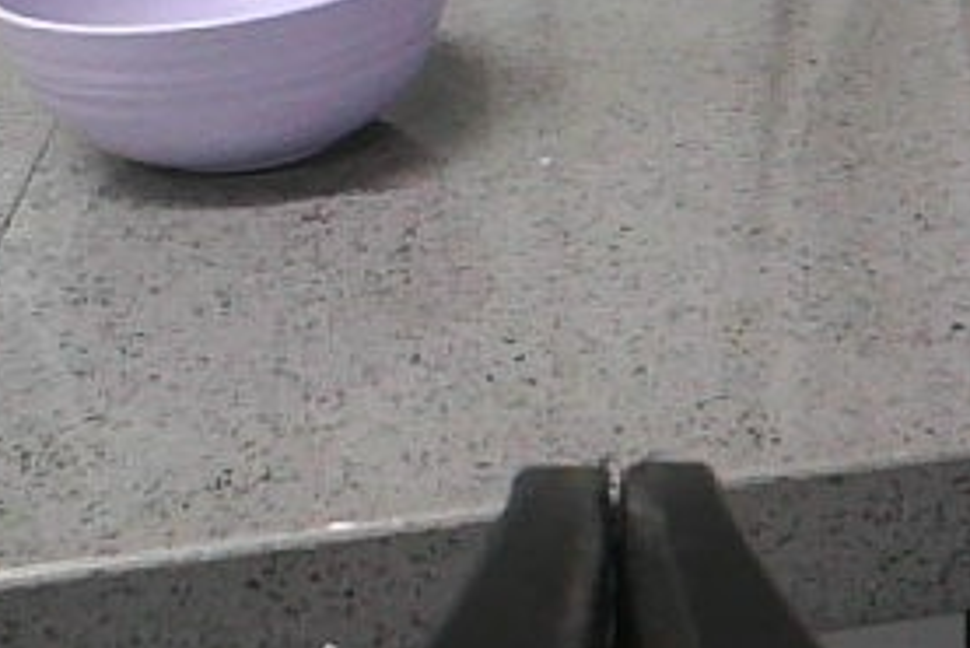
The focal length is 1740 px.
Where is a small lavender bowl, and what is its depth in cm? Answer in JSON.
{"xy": [211, 36], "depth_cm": 44.4}
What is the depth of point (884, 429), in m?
0.353
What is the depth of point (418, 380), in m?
0.387
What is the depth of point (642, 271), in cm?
42.6
